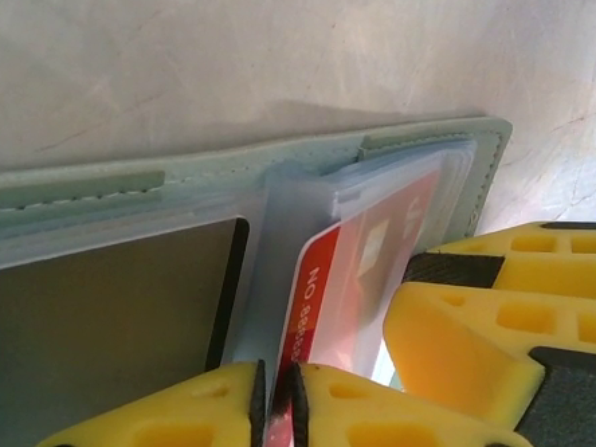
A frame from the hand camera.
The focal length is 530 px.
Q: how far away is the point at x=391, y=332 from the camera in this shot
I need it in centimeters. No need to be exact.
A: 12 cm
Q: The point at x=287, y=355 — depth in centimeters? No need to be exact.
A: 9 cm
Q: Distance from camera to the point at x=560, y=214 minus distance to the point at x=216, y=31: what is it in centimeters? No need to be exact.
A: 16 cm
